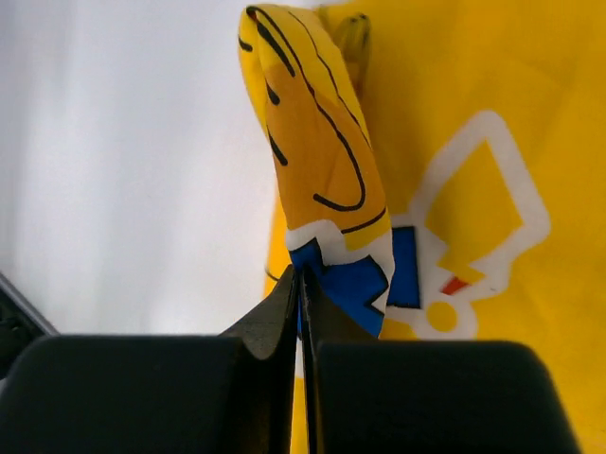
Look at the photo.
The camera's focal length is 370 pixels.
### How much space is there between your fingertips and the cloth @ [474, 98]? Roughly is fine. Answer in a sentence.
The cloth @ [474, 98] is 4 inches away.

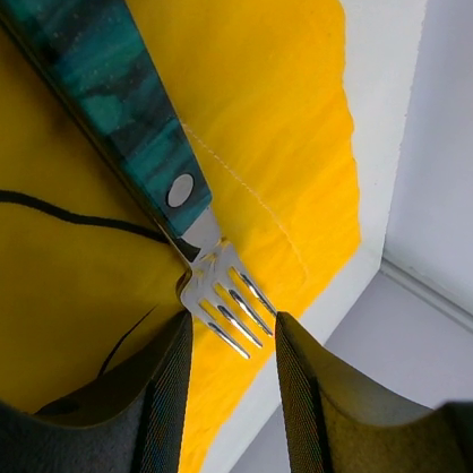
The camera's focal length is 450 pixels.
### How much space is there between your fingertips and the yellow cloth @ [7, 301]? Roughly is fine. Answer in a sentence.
The yellow cloth @ [7, 301] is 3 inches away.

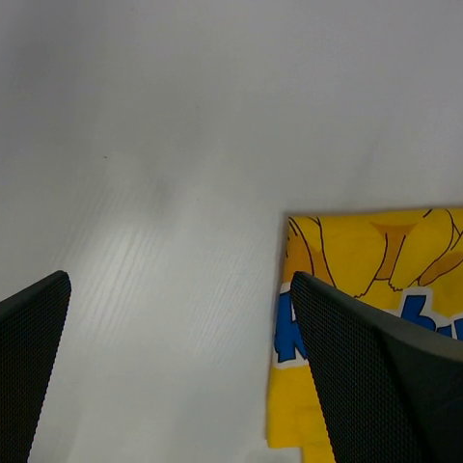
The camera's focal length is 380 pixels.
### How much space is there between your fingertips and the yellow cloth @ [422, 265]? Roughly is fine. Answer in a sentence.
The yellow cloth @ [422, 265] is 13 inches away.

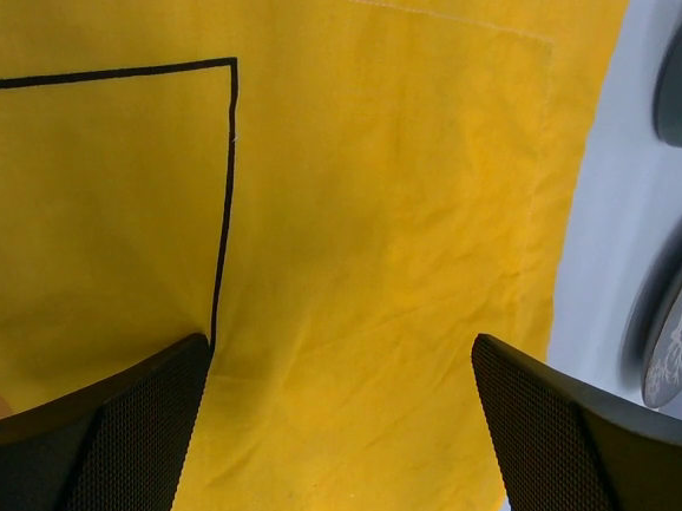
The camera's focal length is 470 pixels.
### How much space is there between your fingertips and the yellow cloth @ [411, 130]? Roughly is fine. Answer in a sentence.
The yellow cloth @ [411, 130] is 3 inches away.

